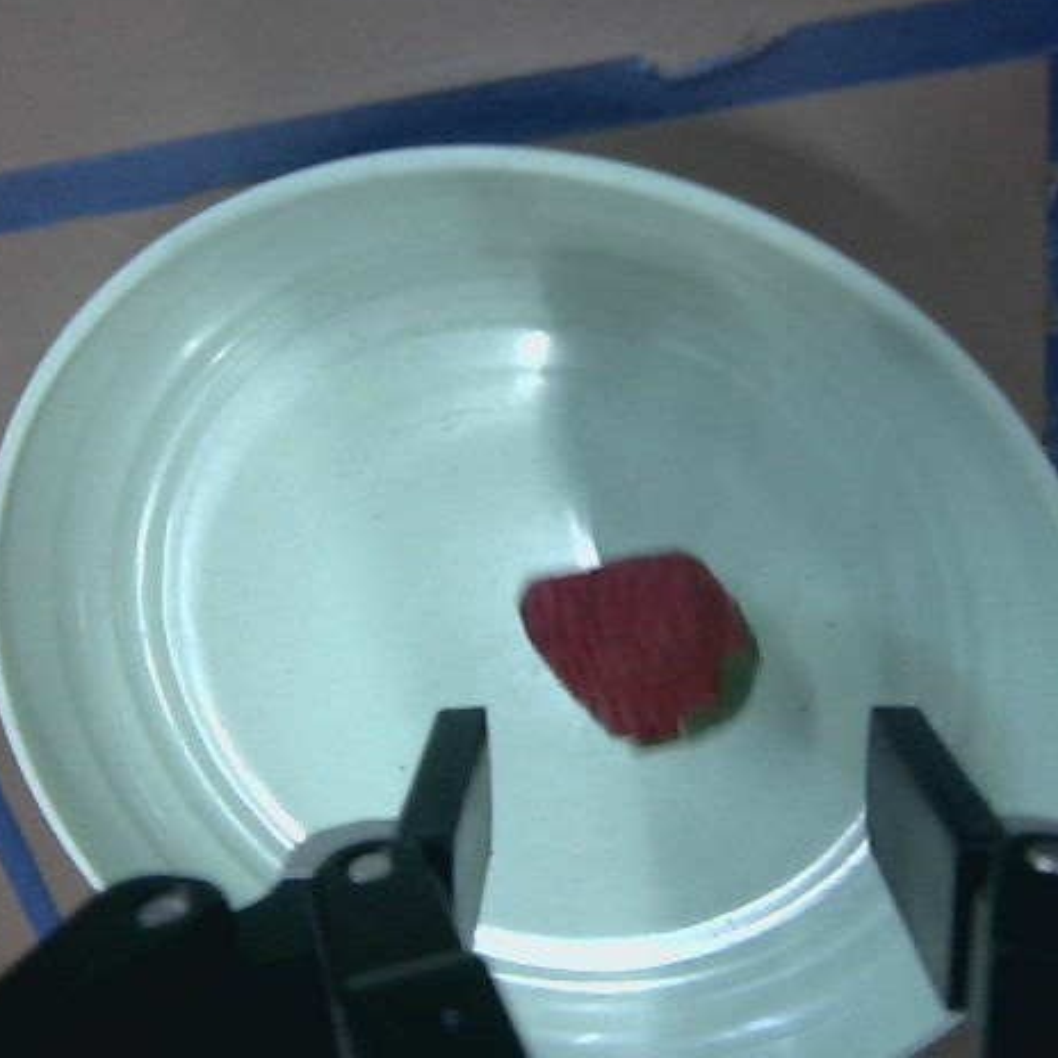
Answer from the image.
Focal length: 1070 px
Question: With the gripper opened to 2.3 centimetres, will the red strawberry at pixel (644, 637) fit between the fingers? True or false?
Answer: False

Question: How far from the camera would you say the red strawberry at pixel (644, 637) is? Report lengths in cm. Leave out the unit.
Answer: 18.3

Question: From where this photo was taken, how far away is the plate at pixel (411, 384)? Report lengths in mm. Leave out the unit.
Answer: 182

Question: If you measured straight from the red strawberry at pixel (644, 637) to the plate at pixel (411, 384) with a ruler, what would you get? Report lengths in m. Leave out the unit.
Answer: 0.059

